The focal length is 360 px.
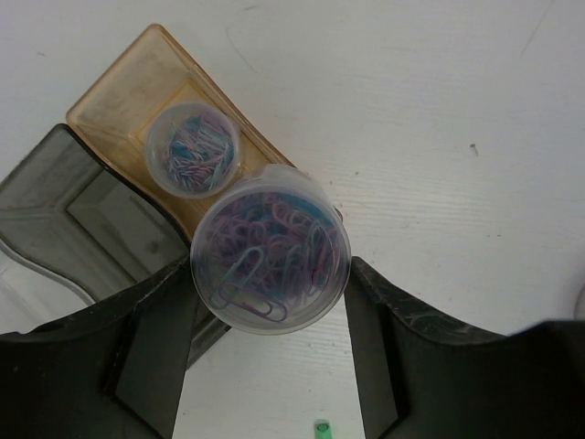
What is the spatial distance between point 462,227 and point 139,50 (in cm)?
25.1

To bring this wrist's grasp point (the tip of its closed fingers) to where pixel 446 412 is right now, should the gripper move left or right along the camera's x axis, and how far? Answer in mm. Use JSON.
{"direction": "right", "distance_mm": 33}

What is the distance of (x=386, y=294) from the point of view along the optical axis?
9.9 centimetres

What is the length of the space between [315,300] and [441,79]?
0.211m

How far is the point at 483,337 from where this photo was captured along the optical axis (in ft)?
0.209

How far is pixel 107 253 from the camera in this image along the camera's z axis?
28.1 cm

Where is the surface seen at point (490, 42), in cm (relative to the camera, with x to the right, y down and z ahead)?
(15.0, -13.2, 26.0)

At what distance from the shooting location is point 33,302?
28.7 centimetres

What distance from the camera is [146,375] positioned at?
93mm

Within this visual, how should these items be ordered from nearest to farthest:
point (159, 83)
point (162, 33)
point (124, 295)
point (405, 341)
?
point (405, 341), point (124, 295), point (162, 33), point (159, 83)

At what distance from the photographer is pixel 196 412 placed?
289mm

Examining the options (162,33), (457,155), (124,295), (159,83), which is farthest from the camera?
(457,155)

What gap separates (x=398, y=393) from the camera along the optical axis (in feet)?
0.254

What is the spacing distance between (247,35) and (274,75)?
36 millimetres

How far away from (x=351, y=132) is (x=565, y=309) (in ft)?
0.698

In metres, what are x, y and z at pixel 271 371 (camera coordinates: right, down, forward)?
(-0.012, 0.118, 0.284)

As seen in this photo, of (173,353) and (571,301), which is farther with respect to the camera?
(571,301)

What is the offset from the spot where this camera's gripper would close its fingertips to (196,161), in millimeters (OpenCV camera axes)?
(-52, -56, 81)

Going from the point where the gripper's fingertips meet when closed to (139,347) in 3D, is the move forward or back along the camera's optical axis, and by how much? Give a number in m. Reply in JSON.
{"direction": "back", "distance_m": 0.061}

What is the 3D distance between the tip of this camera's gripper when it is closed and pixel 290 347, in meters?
0.156

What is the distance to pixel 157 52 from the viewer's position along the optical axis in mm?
214

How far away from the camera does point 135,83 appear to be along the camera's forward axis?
0.225 metres

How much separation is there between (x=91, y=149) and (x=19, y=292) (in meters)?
0.160

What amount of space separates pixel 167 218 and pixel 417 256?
18.4 centimetres

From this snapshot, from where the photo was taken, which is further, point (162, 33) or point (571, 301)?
point (571, 301)

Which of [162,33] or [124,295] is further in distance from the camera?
[162,33]

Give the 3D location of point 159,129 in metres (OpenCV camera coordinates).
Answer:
(-0.079, -0.059, 0.224)
